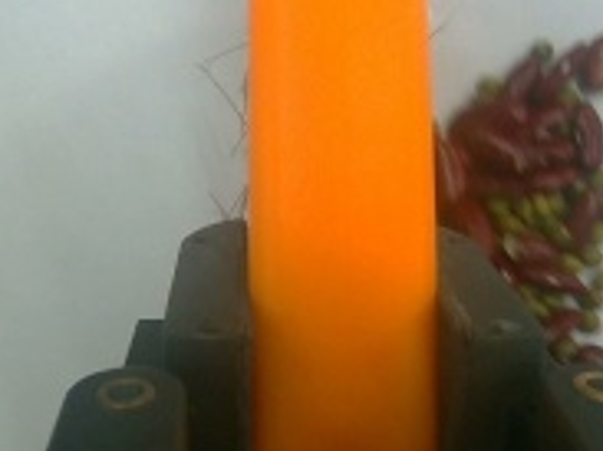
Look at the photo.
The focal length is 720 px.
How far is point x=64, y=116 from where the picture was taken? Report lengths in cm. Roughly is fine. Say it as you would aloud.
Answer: eighteen centimetres
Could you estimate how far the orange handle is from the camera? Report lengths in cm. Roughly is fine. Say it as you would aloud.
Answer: nine centimetres
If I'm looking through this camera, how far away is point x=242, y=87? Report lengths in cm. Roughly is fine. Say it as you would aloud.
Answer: eighteen centimetres
